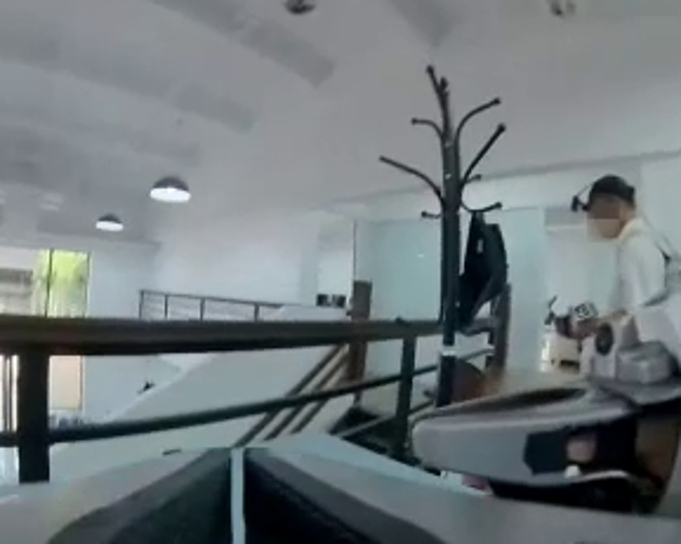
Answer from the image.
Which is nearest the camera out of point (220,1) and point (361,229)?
Point (220,1) is closer to the camera.
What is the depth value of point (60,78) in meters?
Around 3.02 m.
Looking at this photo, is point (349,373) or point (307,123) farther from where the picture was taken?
The farther one is point (307,123).
